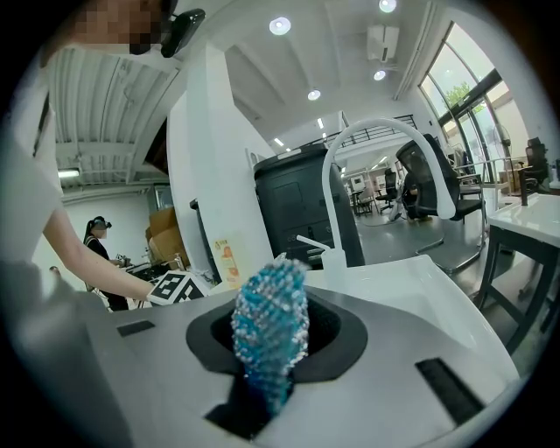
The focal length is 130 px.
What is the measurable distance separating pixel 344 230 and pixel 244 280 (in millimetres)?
593

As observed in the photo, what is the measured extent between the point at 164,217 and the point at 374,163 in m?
6.67

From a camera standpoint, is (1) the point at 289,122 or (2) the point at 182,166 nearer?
(2) the point at 182,166

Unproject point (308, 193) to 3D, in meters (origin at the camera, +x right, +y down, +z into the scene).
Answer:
(0.160, -0.157, 0.719)

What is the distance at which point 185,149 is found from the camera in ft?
4.12

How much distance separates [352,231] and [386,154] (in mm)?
5788

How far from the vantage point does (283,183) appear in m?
0.74

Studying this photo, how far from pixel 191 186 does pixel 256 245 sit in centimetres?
121.1

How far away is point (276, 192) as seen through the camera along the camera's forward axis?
0.76 m

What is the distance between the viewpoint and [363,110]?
3.78m

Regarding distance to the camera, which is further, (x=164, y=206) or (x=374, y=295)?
(x=164, y=206)

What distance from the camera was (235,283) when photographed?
418mm

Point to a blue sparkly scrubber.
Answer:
[269, 329]

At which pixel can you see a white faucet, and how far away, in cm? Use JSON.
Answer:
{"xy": [369, 123], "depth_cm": 16.2}

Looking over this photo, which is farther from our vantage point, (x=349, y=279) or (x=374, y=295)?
(x=349, y=279)

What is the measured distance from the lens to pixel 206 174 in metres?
0.56

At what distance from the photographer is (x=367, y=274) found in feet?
0.99

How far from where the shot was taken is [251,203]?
695 millimetres

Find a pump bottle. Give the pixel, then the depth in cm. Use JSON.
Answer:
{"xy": [331, 255], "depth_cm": 28.4}

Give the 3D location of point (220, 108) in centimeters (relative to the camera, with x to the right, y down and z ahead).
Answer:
(-33.5, -63.6, 57.0)
